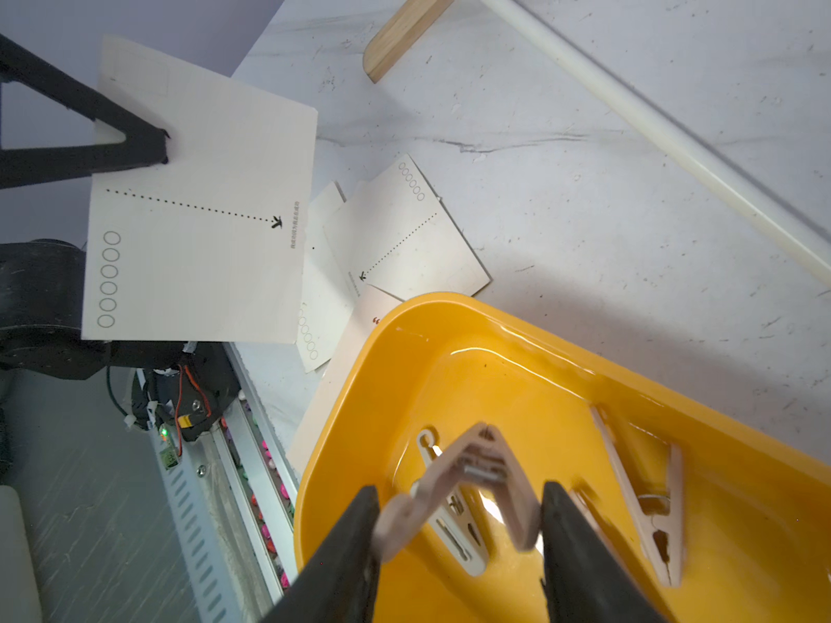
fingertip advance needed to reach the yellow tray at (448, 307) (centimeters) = 10.1
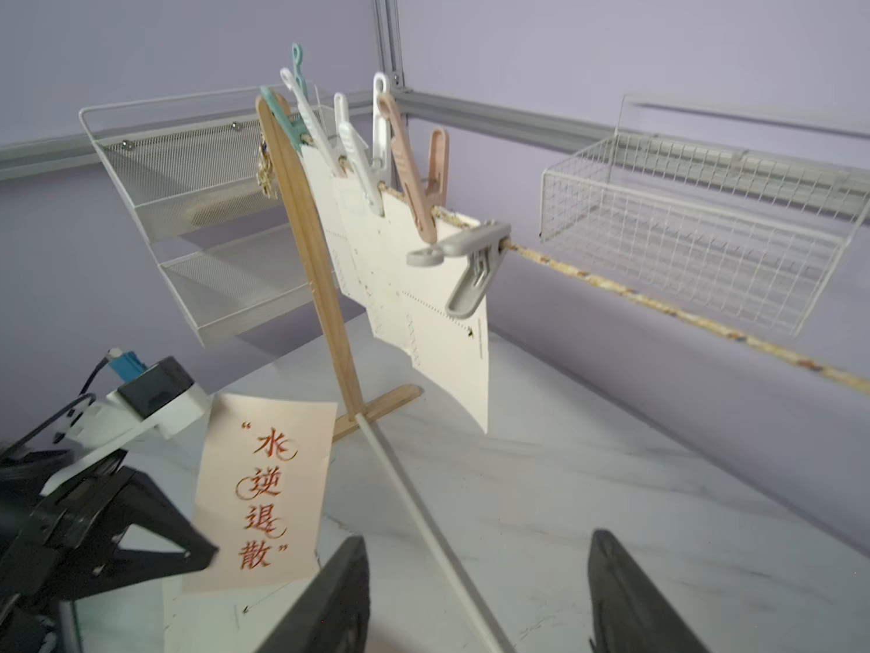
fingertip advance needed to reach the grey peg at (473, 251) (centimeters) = 9.9
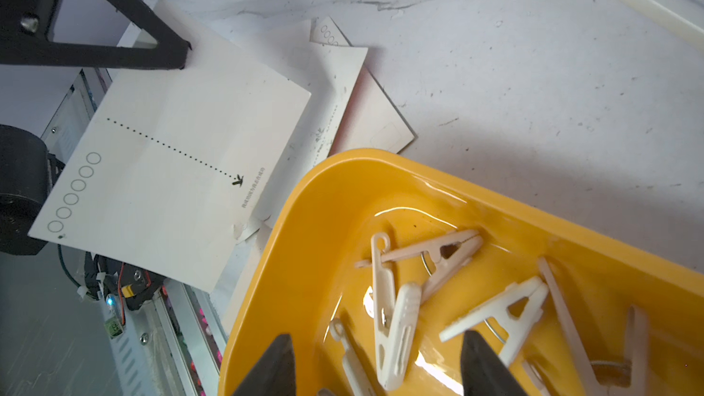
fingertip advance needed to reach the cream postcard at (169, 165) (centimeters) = 11.3
